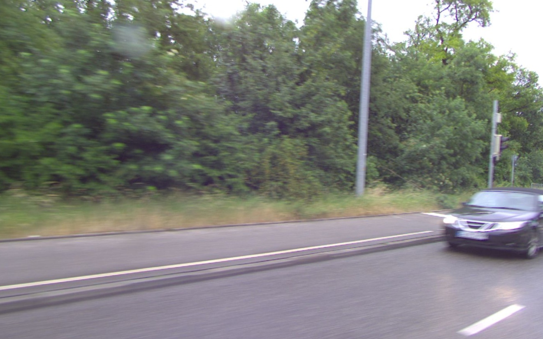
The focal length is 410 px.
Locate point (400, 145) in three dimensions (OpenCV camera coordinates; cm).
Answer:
(729, -128, 2351)

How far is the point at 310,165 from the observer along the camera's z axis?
583 inches

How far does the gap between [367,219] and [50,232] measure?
872cm

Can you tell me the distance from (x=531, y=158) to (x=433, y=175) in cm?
3681

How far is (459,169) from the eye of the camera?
2265 cm

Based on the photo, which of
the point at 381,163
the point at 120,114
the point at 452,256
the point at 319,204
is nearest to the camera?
the point at 452,256

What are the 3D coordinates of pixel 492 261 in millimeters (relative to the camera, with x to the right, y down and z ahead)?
(4229, 1700, 7919)

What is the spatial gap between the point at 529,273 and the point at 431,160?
16.7m

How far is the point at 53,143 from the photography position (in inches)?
379

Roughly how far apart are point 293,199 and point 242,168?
2020mm

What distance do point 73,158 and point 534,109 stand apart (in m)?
66.2

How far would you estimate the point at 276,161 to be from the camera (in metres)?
14.0

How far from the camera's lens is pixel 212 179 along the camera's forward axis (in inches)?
476

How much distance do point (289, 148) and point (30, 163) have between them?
786 centimetres

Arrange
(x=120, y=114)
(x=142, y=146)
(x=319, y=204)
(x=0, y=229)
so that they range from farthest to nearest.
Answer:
(x=319, y=204)
(x=142, y=146)
(x=120, y=114)
(x=0, y=229)

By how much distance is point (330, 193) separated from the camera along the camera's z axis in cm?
1552

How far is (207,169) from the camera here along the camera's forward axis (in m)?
11.9

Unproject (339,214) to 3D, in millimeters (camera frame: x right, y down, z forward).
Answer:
(2161, 1365, 12912)

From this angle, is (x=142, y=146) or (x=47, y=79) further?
(x=142, y=146)

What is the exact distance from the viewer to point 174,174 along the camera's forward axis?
35.9 feet

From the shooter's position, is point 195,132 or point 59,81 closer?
point 59,81

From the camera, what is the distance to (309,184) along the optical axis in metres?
14.5

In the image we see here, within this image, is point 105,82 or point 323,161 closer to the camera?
point 105,82
